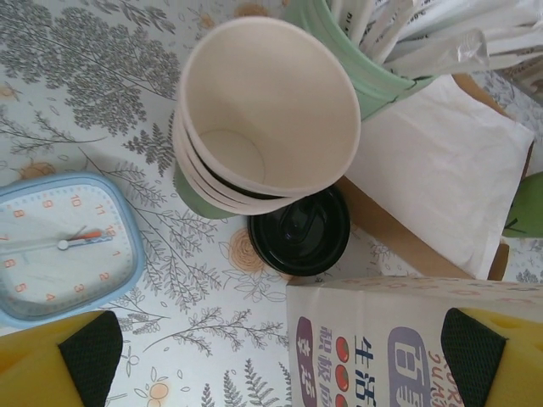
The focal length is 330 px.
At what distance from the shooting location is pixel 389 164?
316 mm

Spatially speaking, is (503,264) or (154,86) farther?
(503,264)

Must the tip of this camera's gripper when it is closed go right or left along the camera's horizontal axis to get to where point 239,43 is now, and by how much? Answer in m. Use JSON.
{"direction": "left", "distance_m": 0.019}

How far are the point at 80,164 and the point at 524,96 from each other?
0.609 meters

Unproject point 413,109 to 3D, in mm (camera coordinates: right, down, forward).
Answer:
(146, -99, 345)

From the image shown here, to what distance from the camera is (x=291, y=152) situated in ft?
0.717

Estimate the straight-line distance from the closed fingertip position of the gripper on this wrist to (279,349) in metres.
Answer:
0.216

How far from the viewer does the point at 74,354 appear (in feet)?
0.246

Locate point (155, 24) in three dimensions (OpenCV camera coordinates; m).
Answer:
(-0.110, -0.166, 0.303)

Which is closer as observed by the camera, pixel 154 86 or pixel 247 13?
pixel 154 86

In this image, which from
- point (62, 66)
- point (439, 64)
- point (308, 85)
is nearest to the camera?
point (439, 64)

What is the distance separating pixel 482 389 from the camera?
77 mm

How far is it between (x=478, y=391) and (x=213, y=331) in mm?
224

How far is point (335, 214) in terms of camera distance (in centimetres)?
29.8

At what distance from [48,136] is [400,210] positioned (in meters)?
0.303

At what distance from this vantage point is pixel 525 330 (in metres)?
0.075

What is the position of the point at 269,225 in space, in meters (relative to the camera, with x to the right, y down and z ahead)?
(-0.004, 0.019, 0.286)

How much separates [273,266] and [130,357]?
0.127 meters

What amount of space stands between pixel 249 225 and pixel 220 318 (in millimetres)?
81

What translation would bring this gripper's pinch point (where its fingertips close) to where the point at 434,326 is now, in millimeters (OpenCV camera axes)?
(71, 21, 55)

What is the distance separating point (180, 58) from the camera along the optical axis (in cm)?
30.5

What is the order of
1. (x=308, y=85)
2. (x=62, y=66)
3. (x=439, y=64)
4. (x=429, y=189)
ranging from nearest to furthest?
(x=439, y=64), (x=308, y=85), (x=62, y=66), (x=429, y=189)

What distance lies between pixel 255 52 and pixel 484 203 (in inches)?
12.05

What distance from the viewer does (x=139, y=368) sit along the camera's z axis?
246 mm

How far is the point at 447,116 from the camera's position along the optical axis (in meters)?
0.363

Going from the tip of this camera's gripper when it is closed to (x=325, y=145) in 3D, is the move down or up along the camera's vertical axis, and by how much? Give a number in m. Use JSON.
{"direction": "up", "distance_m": 0.067}

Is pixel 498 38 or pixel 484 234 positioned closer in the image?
pixel 498 38
